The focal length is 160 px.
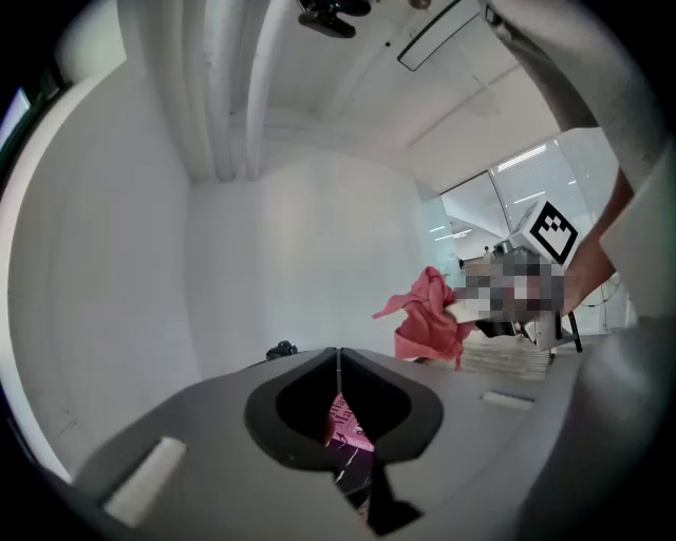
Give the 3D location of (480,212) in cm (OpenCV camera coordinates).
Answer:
(334.1, -133.1, 285.8)

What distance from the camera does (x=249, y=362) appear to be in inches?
37.99

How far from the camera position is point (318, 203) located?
1416 millimetres

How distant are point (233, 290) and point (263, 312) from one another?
0.875ft

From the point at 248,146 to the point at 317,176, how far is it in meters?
0.757

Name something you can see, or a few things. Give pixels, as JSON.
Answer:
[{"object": "red cloth", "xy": [429, 314]}, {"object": "pink book", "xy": [343, 425]}]

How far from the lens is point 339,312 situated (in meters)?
1.305

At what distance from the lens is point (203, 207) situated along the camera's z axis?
999 millimetres

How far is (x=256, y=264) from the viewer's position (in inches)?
43.70

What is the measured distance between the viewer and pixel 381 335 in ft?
4.739

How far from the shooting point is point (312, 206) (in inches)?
54.46

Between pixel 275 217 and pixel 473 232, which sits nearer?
pixel 275 217

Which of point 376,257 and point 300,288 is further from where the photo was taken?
point 376,257

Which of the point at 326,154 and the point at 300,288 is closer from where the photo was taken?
the point at 300,288

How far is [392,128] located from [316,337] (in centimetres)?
333.5

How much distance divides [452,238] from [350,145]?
2361 mm

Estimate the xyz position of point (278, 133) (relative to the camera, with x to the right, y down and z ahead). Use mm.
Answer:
(-753, -1751, 1604)

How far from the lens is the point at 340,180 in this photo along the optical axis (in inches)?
62.31
